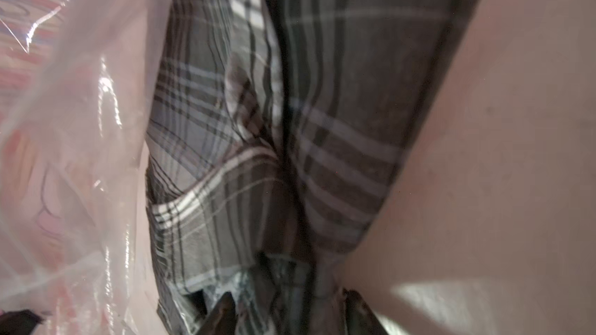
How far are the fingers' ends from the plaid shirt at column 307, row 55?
About 0.088 meters

